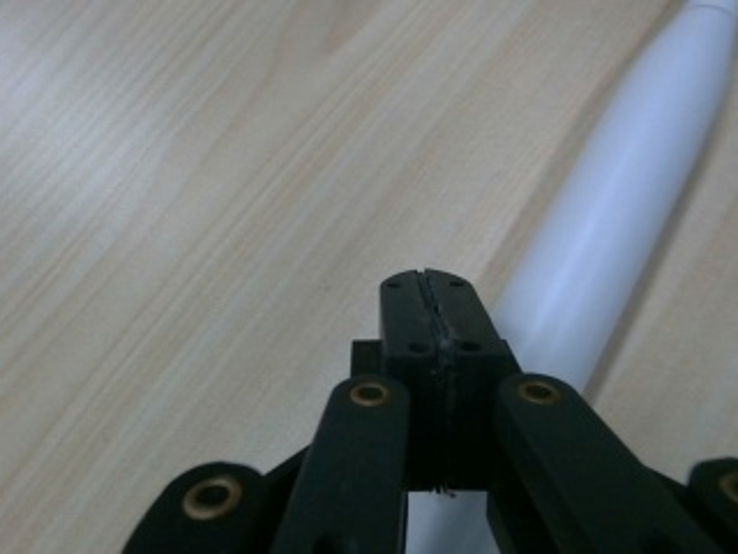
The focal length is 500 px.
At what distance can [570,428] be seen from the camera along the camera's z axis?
0.207ft

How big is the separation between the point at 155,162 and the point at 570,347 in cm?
15.0

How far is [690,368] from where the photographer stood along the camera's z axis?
11.3 centimetres

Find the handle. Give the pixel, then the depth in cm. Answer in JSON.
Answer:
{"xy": [621, 197], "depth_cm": 12.3}

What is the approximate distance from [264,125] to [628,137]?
0.113 m

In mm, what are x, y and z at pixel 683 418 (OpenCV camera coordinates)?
(71, 32, 110)

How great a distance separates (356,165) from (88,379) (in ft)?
0.340

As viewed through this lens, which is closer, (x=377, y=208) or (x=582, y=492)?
(x=582, y=492)

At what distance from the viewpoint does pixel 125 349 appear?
0.500 feet

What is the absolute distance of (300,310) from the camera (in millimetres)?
143

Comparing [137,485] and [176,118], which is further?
[176,118]

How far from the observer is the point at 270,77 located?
0.179m

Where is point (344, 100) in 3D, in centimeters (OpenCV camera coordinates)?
(-0.8, -5.9, 16.7)

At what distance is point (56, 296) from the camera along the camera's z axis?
0.546 feet

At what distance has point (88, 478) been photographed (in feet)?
0.460

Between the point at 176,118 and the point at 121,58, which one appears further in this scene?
the point at 121,58

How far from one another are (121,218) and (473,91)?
124 millimetres

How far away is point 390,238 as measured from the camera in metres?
0.144
